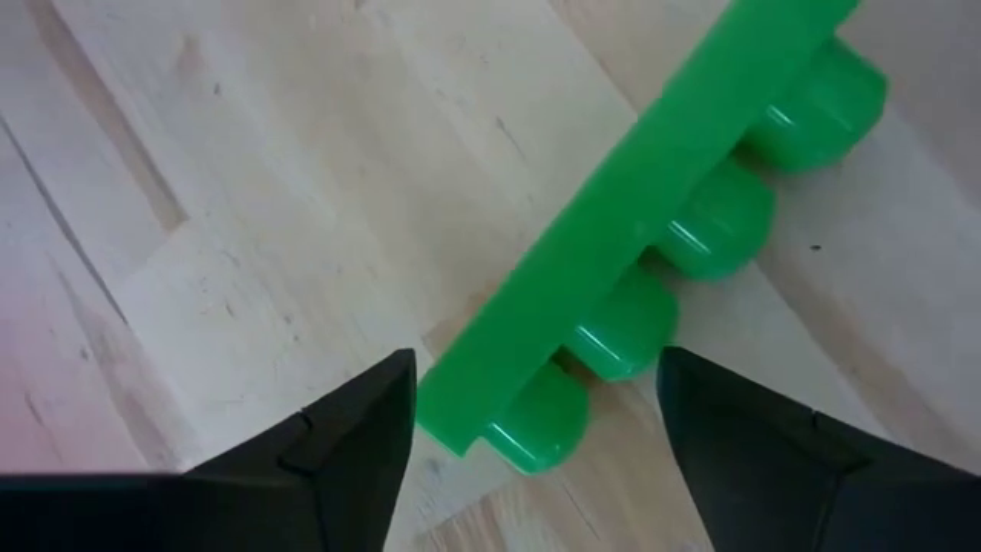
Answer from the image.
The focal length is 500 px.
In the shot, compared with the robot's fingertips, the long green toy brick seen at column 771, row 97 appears higher.
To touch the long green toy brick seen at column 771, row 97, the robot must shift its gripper 4.6 centimeters right, 5.6 centimeters up and 1.0 centimeters forward.
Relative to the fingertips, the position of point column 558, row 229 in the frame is higher.
